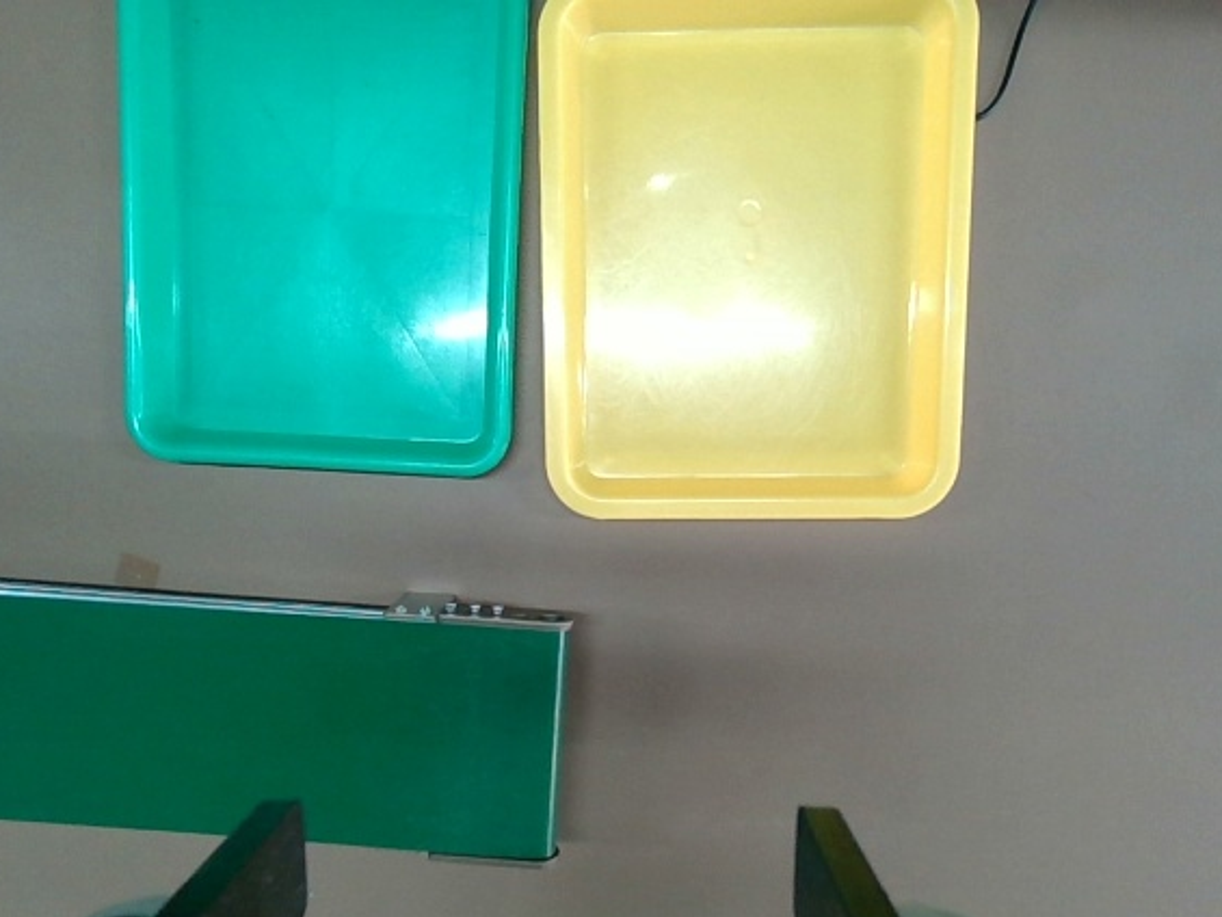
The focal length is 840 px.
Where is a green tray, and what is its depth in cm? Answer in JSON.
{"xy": [321, 150], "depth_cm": 54.4}
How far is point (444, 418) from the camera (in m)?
0.562
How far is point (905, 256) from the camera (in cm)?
54.3
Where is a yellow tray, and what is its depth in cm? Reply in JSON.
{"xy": [760, 163], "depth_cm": 53.8}
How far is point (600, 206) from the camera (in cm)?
54.3
